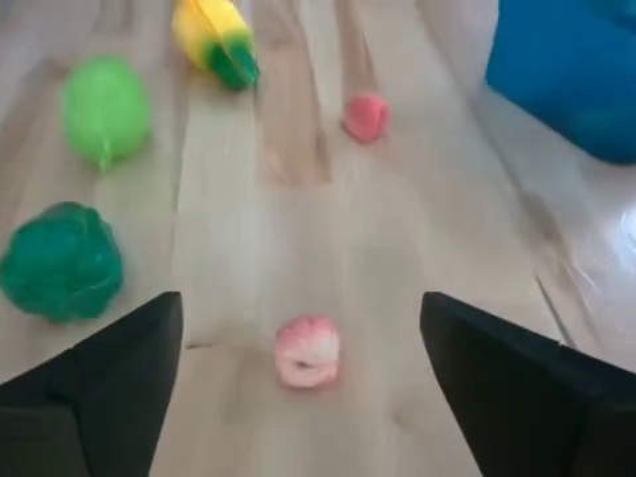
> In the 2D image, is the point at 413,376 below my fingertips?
Yes.
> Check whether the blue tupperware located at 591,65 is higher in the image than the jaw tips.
Yes.
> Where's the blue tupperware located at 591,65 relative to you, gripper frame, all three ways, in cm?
Should be 15.6 cm to the right, 6.1 cm up and 14.4 cm forward.
